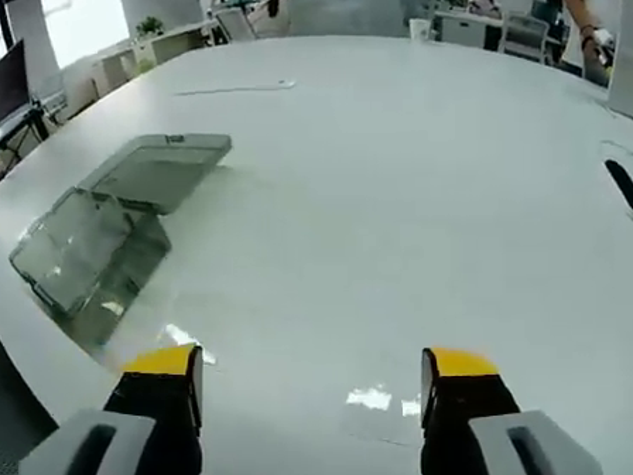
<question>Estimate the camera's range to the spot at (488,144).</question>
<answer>31.4 centimeters.</answer>
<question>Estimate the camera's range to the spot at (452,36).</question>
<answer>197.3 centimeters.</answer>
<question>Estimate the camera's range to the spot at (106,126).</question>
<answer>51.0 centimeters.</answer>
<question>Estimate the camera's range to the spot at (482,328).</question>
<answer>16.7 centimeters.</answer>
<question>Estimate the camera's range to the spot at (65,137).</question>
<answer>53.1 centimeters.</answer>
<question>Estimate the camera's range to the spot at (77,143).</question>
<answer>47.6 centimeters.</answer>
